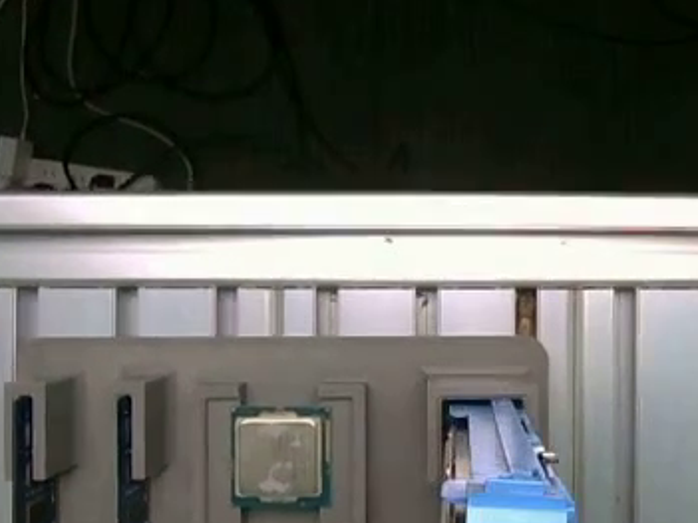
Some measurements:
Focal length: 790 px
### What distance is the grey moulded tray near (386, 364) from the camera at? Give it in cm. Just the number.
30.8

### Tell me how far into the scene the surface at (177, 386) sits, measured from the camera. Give it in cm. Just the number.
31.4

### Distance, the surface at (259, 116) to the grey moulded tray near (386, 364)? Give it in cm. Just the number.
92.0

### From where this photo was taken, how far away is the surface at (412, 339)? Give it in cm. Just the number.
31.0

### Given the surface at (561, 8) and the surface at (329, 464), return the one closer to the camera.
surface at (329, 464)

### What's the depth to the surface at (372, 482)? Give it in cm. Just the number.
30.6

### Depth to the surface at (259, 116), please. Give it in cm. Just the number.
118.2

